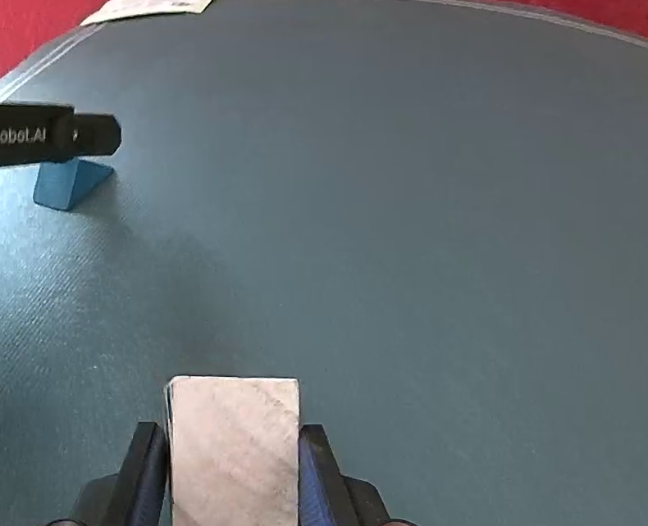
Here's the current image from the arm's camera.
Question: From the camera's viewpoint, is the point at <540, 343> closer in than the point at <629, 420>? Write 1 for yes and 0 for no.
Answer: 0

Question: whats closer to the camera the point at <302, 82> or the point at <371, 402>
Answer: point at <371, 402>

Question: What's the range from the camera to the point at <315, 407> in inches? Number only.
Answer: 5.8

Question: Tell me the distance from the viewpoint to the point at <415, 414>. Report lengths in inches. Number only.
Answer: 5.8

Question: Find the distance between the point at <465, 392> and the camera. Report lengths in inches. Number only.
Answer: 6.0

